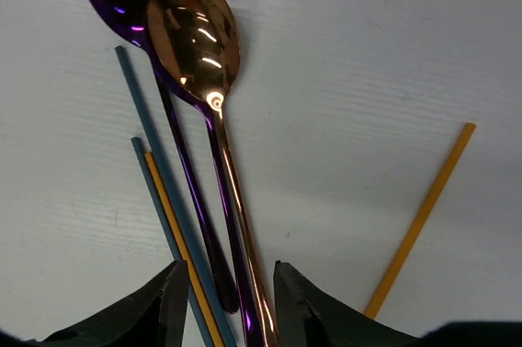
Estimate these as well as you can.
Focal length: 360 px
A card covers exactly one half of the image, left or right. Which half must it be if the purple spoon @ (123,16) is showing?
right
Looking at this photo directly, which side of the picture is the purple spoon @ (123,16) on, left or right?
left
